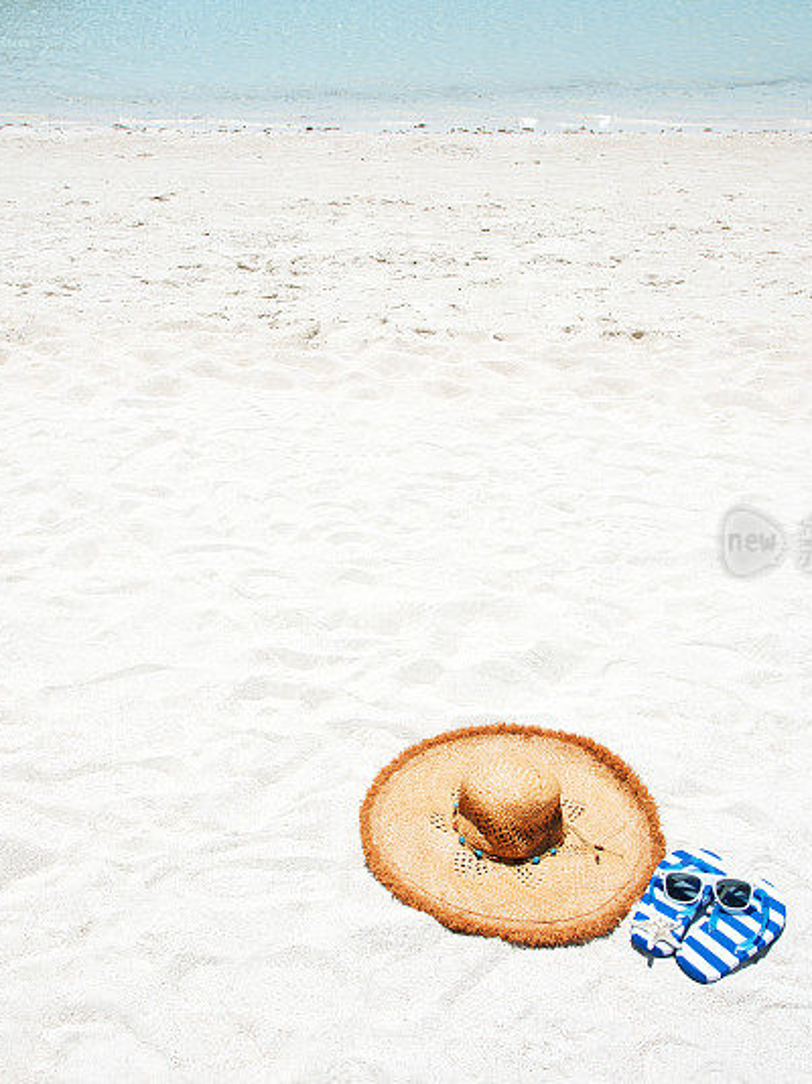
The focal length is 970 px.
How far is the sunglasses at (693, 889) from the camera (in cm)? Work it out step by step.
Endpoints: (663, 886), (753, 897)
True size ≈ 24.1 cm
Size in the image = √((753 − 663)² + (897 − 886)²) = 91 px
Depth = focal length × true size ÷ size in the image = 970 × 24.1 ÷ 91 = 256.9 cm
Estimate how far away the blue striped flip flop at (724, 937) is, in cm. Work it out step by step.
Endpoints: (761, 883), (702, 984)
True size ≈ 29.8 cm
Size in the image = √((761 − 702)² + (984 − 883)²) = 117 px
Depth = focal length × true size ÷ size in the image = 970 × 29.8 ÷ 117 = 247.1 cm
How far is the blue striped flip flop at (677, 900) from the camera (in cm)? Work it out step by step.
Endpoints: (704, 849), (641, 955)
True size ≈ 31.9 cm
Size in the image = √((704 − 641)² + (955 − 849)²) = 123 px
Depth = focal length × true size ÷ size in the image = 970 × 31.9 ÷ 123 = 251.6 cm
